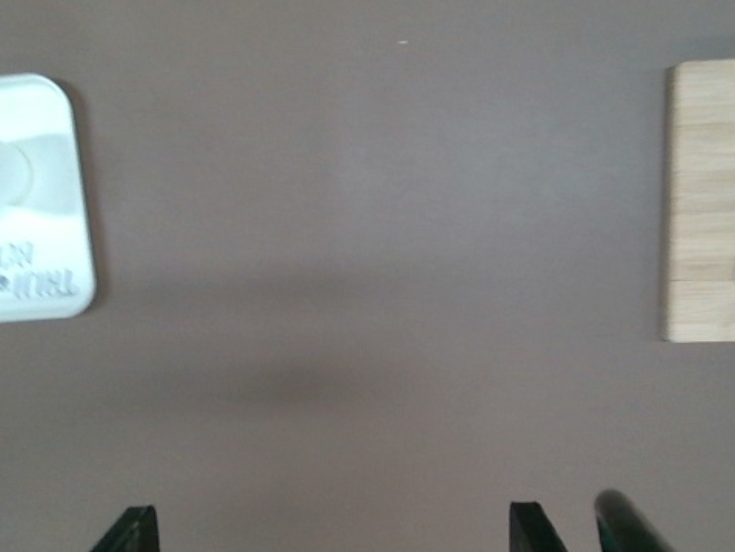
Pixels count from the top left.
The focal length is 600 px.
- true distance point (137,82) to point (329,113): 18 cm
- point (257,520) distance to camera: 58 cm
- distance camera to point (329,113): 53 cm
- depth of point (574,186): 52 cm
